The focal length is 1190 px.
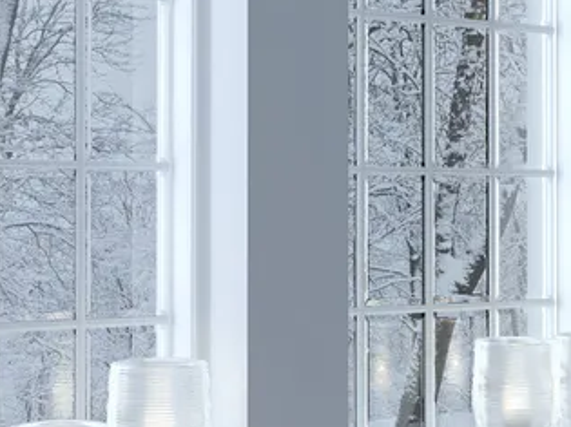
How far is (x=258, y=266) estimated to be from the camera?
2195 mm

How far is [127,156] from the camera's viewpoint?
2.35 meters

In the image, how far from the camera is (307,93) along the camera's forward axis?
2.26 meters

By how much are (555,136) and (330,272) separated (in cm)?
84

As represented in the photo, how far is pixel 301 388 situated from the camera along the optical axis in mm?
2243

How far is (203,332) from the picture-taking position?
2316 mm

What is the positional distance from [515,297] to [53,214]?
112cm

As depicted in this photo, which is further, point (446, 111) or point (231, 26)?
point (446, 111)

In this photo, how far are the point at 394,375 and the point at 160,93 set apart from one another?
80 cm

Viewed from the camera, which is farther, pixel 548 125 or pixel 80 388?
pixel 548 125

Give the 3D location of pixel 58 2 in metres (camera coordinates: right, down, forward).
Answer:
(-0.43, -0.40, 2.28)

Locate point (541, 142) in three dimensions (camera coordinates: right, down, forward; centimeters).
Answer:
(62, -17, 283)

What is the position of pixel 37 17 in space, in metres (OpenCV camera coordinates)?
(-0.47, -0.37, 2.26)

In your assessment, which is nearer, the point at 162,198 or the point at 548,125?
the point at 162,198

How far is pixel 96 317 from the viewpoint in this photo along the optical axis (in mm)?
2302

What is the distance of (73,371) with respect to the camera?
228 centimetres

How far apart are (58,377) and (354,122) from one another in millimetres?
824

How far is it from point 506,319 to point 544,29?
2.29ft

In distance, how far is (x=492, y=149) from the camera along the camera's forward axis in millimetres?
2745

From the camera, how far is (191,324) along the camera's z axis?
7.59 ft

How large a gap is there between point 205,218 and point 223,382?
32 cm
